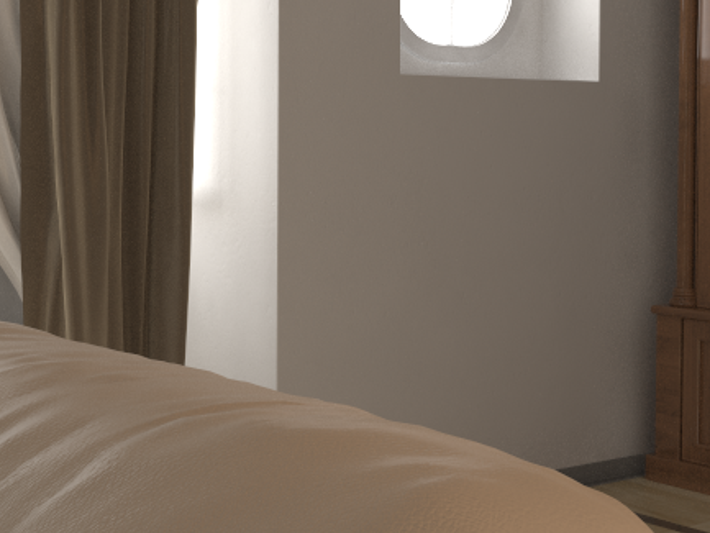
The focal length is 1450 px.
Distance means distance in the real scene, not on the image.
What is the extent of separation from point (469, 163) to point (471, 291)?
37cm

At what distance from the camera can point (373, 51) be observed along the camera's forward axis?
3950 mm

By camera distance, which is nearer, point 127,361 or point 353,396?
point 127,361

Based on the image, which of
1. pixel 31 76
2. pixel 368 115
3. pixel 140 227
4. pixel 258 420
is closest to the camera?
pixel 258 420

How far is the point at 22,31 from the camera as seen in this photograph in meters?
3.43

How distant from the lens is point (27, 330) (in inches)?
53.6

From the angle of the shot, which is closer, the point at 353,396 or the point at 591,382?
the point at 353,396

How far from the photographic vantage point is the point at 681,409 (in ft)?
15.0

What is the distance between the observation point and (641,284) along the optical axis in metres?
4.70

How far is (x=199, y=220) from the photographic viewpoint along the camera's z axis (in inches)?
161

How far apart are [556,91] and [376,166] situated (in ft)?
2.41

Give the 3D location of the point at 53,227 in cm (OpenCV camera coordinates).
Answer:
(-73, -10, 350)

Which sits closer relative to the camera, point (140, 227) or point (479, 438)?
point (140, 227)

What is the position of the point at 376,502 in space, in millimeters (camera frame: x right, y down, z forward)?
(11, 123, 770)

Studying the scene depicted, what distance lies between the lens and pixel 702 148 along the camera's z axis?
14.7ft

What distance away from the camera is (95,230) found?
3519 millimetres

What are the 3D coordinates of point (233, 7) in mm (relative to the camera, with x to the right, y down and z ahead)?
(-330, -705, 3913)

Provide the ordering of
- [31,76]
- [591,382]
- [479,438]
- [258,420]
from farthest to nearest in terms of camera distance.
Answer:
[591,382], [479,438], [31,76], [258,420]

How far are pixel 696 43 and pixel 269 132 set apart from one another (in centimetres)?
149

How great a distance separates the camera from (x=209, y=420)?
90cm

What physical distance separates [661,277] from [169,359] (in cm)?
181

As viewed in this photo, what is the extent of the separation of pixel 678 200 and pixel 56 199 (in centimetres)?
202

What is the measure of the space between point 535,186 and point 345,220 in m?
0.72
